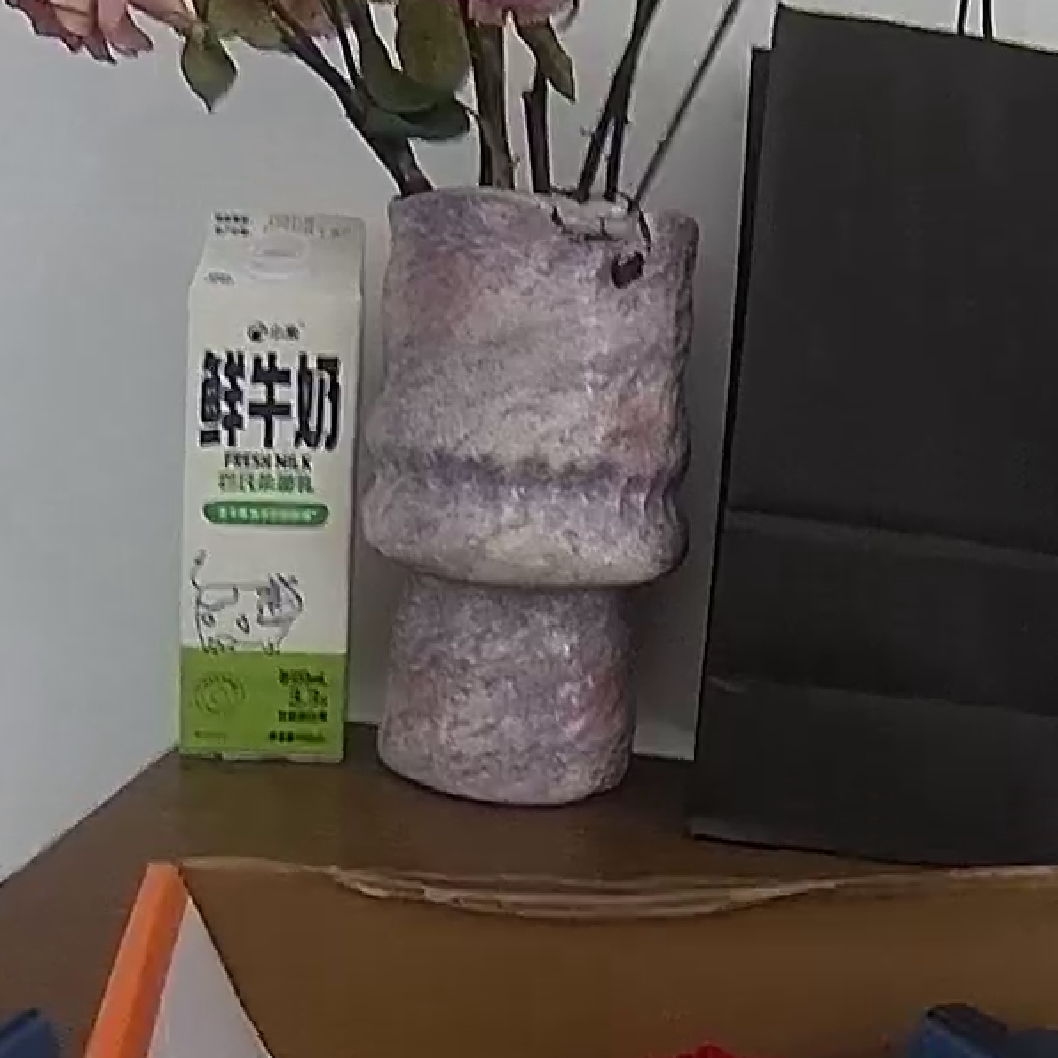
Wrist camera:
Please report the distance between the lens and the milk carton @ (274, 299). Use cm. That's 52.1 centimeters.
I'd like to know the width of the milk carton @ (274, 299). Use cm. Around 6.9 centimeters across.
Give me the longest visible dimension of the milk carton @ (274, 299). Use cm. I'd put the milk carton @ (274, 299) at 23.4 centimeters.
